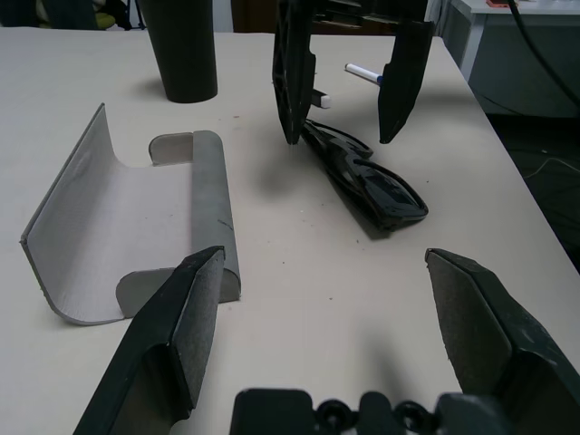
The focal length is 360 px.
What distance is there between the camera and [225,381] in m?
0.143

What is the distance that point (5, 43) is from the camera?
656mm

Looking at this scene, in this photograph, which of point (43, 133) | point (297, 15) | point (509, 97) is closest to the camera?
point (297, 15)

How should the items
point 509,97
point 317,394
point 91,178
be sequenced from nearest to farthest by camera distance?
1. point 317,394
2. point 91,178
3. point 509,97

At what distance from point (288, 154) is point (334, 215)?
8.9 centimetres

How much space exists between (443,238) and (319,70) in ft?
1.176

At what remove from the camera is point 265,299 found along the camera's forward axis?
17.5cm

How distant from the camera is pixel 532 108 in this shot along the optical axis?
6.082ft

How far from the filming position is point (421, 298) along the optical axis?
0.174 metres

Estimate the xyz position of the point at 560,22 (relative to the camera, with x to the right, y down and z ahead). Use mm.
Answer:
(877, -646, 1144)

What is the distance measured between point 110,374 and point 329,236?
15.8 cm

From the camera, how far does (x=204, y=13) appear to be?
13.79 inches

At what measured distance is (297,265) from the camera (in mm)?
193

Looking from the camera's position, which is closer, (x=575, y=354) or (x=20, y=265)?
(x=575, y=354)

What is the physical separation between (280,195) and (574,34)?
2.019m

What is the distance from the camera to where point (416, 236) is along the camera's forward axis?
21.0 centimetres

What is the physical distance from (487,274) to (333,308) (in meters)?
0.088

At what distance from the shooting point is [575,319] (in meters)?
0.161

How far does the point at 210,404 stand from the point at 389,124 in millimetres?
197

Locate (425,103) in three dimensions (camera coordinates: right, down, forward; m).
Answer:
(0.145, -0.126, 0.379)

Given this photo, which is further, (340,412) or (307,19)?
(307,19)

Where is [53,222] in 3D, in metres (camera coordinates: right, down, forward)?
(-0.109, 0.001, 0.161)
